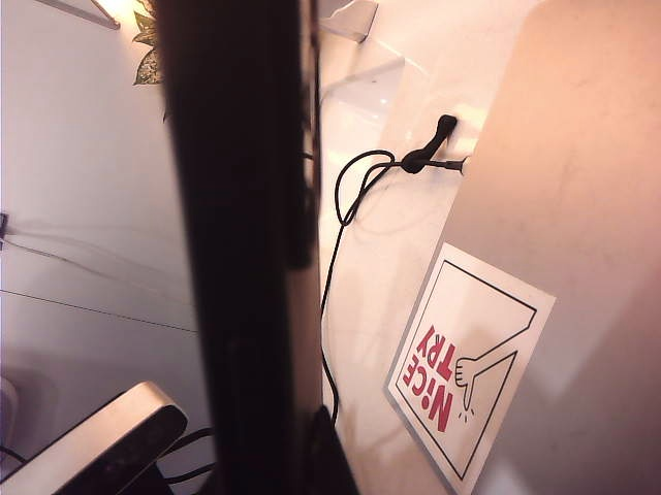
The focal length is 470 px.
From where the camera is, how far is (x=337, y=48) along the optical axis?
0.795 metres

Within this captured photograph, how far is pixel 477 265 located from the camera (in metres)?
0.224

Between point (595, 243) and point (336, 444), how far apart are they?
12.5 centimetres

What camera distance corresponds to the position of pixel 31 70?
0.795 metres

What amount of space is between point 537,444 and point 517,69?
177 millimetres

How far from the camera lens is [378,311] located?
36.1 cm

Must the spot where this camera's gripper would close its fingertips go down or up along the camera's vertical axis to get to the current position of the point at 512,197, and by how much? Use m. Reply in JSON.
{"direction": "up", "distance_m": 0.059}

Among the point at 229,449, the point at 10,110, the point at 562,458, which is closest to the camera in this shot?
the point at 229,449

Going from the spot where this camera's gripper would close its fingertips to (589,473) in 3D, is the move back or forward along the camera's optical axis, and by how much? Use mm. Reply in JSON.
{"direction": "forward", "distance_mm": 46}

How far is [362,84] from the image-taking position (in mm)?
612

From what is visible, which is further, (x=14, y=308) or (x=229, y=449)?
(x=14, y=308)

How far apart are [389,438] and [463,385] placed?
99mm

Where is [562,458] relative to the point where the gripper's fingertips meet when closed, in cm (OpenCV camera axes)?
(8.1, 3.1, 5.6)

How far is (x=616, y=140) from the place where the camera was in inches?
6.59

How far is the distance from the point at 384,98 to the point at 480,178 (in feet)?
0.965

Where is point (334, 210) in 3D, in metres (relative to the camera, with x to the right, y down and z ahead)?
(-0.003, -0.042, 0.557)

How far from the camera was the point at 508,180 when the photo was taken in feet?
0.721

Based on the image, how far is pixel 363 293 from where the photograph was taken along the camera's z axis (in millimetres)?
403

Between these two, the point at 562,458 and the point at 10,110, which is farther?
the point at 10,110

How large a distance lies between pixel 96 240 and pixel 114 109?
0.257m

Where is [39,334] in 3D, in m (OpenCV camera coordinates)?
(-0.595, 0.178, 0.946)

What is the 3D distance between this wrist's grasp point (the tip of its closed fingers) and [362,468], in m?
0.235

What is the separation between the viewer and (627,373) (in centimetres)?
13.9

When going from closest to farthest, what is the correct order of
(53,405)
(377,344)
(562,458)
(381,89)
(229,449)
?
(229,449)
(562,458)
(377,344)
(381,89)
(53,405)

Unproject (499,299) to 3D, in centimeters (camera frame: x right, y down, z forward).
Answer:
(7.0, 2.3, 20.3)

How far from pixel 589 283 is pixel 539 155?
0.222 feet

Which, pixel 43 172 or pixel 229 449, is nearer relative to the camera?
pixel 229 449
